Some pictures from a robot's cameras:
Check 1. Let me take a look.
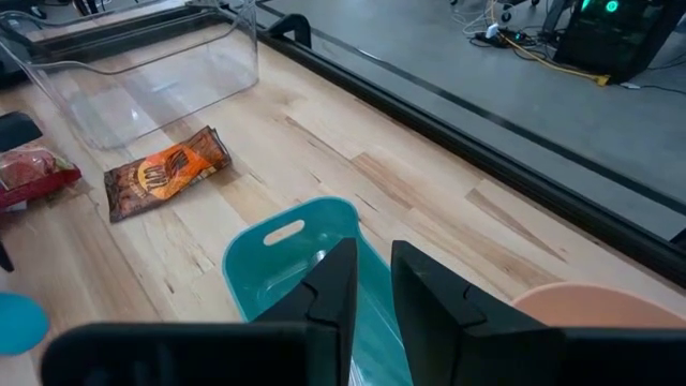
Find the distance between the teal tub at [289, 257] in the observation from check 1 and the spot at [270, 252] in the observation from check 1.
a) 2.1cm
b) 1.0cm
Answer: a) 2.1cm
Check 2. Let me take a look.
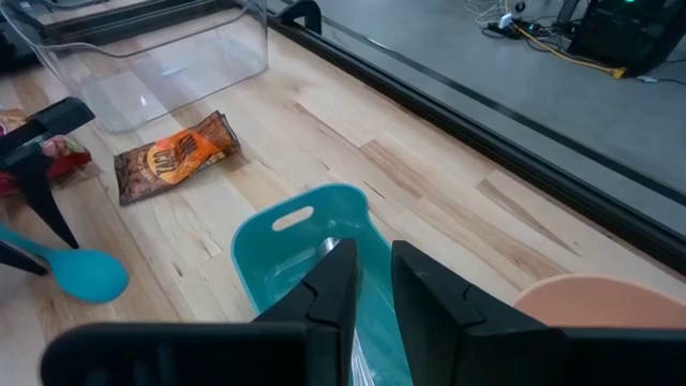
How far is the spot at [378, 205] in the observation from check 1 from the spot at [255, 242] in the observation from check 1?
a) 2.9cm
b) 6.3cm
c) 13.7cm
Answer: c) 13.7cm
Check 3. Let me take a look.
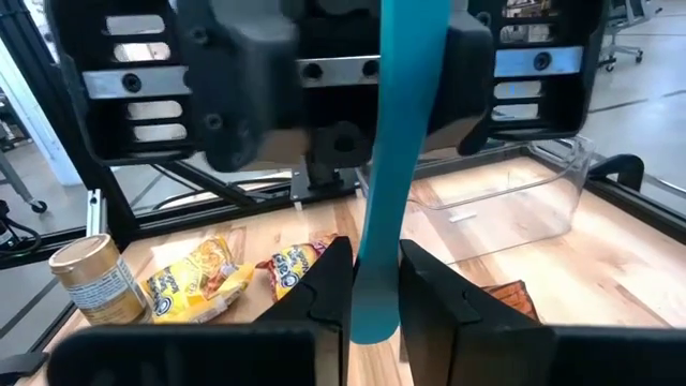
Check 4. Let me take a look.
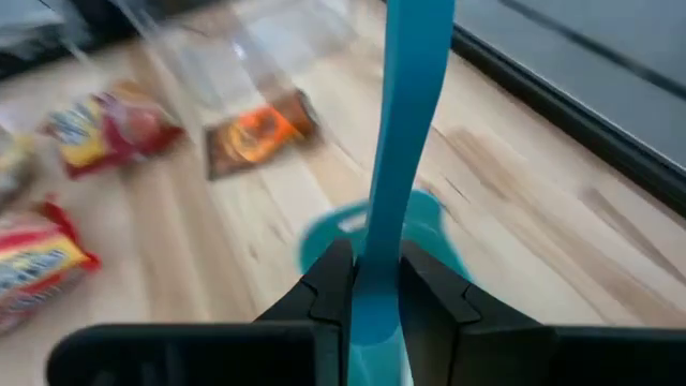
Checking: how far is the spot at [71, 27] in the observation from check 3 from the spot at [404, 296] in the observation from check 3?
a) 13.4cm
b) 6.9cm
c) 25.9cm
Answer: a) 13.4cm
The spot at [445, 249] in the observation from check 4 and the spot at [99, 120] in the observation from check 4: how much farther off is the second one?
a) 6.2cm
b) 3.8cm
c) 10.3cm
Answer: c) 10.3cm
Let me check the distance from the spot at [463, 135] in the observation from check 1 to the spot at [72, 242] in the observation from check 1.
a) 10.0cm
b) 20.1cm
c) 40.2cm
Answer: c) 40.2cm
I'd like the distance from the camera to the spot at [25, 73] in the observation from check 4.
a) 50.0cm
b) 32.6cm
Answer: a) 50.0cm
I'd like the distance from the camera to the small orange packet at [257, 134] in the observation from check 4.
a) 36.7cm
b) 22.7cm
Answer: a) 36.7cm
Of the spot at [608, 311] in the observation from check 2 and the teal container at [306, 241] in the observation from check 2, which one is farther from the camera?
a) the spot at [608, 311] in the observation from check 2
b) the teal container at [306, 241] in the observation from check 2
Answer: b) the teal container at [306, 241] in the observation from check 2
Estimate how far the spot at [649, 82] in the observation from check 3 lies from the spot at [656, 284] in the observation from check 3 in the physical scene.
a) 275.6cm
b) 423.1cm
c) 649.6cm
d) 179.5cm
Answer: b) 423.1cm
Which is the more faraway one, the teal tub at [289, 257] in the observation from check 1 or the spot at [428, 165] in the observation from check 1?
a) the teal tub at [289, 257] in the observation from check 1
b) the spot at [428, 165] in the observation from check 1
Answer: b) the spot at [428, 165] in the observation from check 1
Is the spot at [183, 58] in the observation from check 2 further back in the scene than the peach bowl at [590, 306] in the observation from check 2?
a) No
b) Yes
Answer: b) Yes
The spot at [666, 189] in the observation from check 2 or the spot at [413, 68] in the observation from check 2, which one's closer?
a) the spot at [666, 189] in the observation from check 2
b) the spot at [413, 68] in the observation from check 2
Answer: a) the spot at [666, 189] in the observation from check 2
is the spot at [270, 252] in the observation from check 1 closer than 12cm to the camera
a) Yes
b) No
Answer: b) No
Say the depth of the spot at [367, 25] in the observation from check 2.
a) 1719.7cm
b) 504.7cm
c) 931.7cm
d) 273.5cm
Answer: d) 273.5cm
